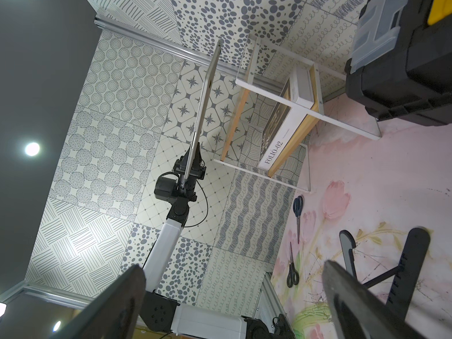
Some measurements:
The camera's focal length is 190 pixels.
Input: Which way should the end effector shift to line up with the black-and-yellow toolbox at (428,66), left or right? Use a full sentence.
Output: The side of the gripper that the black-and-yellow toolbox is on is the right.
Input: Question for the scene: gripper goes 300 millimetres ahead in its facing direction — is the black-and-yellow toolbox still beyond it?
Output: No
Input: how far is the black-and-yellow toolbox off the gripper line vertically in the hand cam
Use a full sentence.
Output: The gripper's vertical error to the black-and-yellow toolbox, expressed in its own frame, is 84 millimetres up.
